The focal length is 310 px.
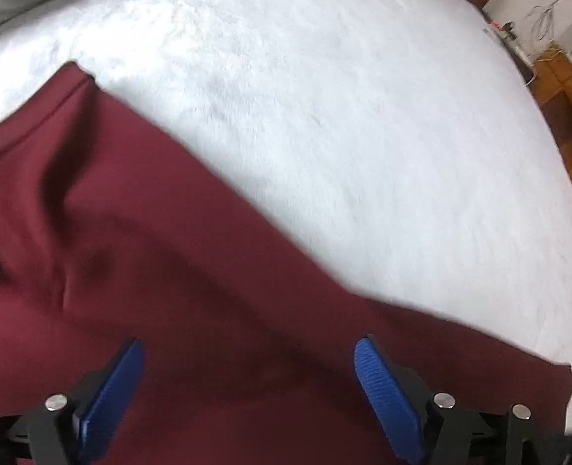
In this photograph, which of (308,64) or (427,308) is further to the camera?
(308,64)

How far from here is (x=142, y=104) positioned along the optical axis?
242 mm

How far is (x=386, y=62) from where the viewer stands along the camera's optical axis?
44.1cm

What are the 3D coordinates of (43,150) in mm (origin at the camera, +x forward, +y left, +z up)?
(173, 182, 69)

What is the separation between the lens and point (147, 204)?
192 millimetres

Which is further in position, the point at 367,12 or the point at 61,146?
the point at 367,12

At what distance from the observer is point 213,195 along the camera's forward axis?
219 millimetres

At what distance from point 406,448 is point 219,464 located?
0.146 metres

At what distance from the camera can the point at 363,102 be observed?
36.1 centimetres

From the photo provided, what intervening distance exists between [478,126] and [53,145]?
2.059 ft

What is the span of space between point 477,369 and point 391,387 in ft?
0.852

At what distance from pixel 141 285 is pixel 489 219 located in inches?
16.87

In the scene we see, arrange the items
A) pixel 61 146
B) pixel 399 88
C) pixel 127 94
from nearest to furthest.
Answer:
pixel 61 146 < pixel 127 94 < pixel 399 88

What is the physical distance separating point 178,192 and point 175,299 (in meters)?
0.077

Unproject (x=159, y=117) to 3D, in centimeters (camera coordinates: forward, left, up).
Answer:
(24.2, 11.0, 10.5)

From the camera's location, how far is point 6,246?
14.4 cm

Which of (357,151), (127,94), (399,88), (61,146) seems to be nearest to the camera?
(61,146)

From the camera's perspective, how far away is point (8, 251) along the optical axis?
0.144 m

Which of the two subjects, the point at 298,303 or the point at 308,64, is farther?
the point at 308,64

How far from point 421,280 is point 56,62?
453 millimetres

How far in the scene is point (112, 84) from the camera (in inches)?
9.42

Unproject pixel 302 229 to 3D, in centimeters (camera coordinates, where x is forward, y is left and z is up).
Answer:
(24.9, -1.4, 0.2)

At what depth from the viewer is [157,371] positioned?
0.530 ft
